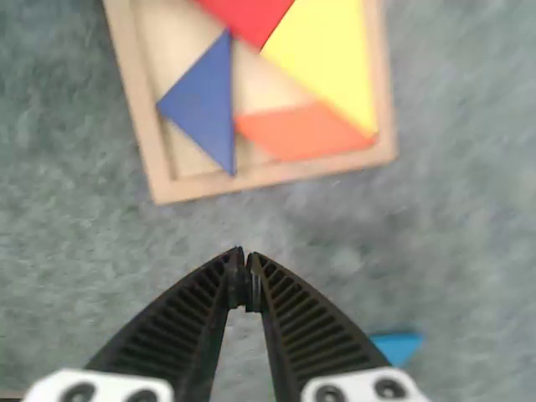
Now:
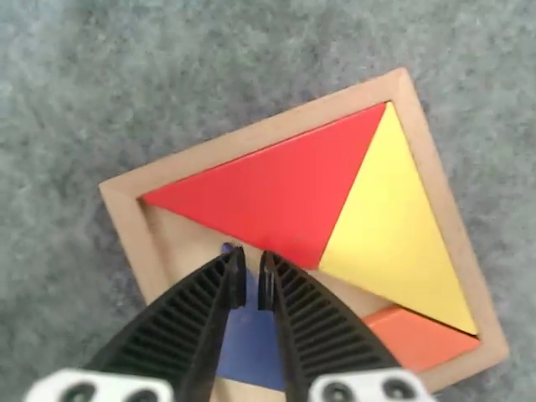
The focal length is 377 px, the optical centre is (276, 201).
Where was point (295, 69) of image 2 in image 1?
out of view
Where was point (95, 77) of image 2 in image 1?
out of view
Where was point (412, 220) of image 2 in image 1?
[351, 29]
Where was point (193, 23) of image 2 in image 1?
out of view
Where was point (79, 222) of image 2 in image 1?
out of view
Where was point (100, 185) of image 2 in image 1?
out of view
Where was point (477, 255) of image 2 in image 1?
[395, 81]
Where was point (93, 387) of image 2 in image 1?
on the gripper
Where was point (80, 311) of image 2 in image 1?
[53, 36]
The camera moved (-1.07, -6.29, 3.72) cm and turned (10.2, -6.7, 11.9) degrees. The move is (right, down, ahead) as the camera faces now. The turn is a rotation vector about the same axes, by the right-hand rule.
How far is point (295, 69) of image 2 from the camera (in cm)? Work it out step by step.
Same point in image 1: out of view, so can't triangulate
Estimated depth ~ 14.9 cm
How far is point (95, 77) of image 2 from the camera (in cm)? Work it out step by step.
Same point in image 1: out of view, so can't triangulate
Estimated depth ~ 14.2 cm
